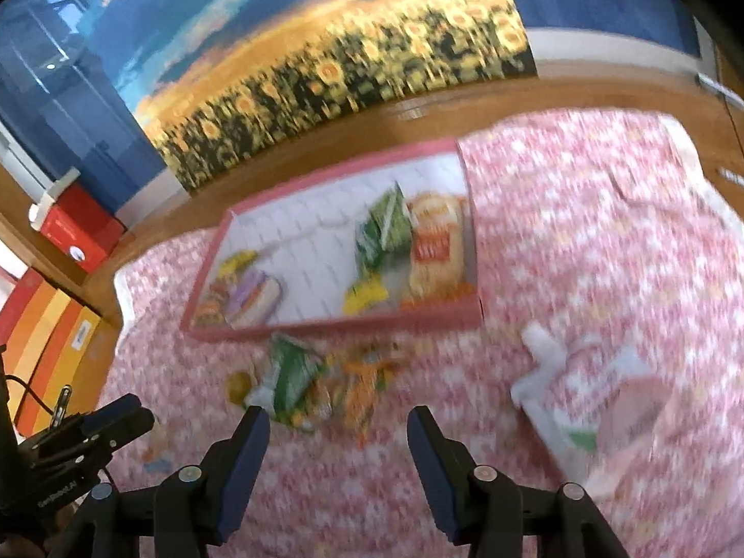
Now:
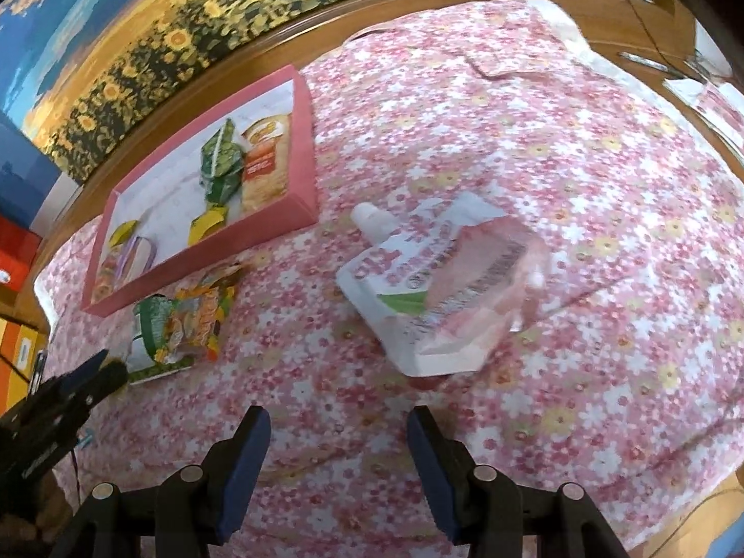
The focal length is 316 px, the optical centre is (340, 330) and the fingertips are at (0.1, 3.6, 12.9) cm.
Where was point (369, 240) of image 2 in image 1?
[538, 363]
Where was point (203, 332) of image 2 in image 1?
[357, 415]
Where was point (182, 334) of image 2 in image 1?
[331, 409]
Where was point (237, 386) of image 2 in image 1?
[384, 470]
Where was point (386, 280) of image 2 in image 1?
[568, 416]
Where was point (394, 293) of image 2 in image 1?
[574, 429]
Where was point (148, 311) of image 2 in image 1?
[288, 369]
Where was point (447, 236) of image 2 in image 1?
[611, 384]
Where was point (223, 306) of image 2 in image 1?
[378, 387]
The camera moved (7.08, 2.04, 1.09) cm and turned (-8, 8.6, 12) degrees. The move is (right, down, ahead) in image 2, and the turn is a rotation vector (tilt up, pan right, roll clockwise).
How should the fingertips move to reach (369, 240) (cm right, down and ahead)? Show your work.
Match in image 1: (538, 363)
Lens distortion: too large to triangulate
Depth by eye ≈ 15.9 cm
Right of the camera ≈ 1.5 cm
Down from the camera ≈ -4.7 cm
Offset = (right, down, depth) - fingertips = (1.5, -4.7, 15.9) - (0.1, 3.6, 12.9) = (1.4, -8.3, 3.0) cm
If I closed now, would that point be between the fingertips? no
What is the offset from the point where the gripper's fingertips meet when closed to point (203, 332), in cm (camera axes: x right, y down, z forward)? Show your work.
Match in image 1: (357, 415)
Lens distortion: too large to triangulate
Depth by eye ≈ 16.5 cm
Right of the camera ≈ -7.6 cm
Down from the camera ≈ 0.1 cm
Offset = (right, down, depth) - fingertips = (-7.6, 0.1, 16.5) - (0.1, 3.6, 12.9) = (-7.7, -3.5, 3.6) cm
If I closed now, would that point be between the fingertips? no
